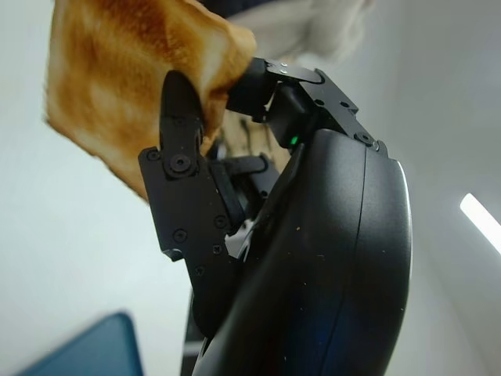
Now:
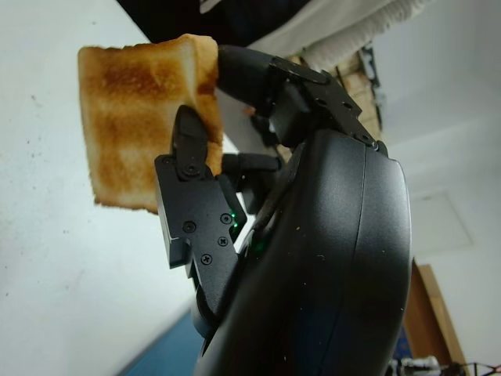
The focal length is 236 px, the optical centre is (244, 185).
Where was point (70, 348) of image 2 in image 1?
out of view
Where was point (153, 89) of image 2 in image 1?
moved
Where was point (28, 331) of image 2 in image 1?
out of view
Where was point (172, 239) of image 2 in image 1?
on the gripper
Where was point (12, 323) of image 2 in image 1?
out of view
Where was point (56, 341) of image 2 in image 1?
out of view
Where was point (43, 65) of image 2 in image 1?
out of view
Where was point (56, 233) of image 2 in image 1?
out of view
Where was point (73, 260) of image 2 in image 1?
out of view
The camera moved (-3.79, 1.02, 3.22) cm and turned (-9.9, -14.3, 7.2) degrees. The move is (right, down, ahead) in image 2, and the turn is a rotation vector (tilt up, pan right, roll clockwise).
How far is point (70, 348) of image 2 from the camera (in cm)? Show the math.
In image 1: out of view, so can't triangulate
Depth: about 18.5 cm
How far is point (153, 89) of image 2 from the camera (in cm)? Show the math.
In image 1: it moved, so can't triangulate
Depth: about 11.4 cm
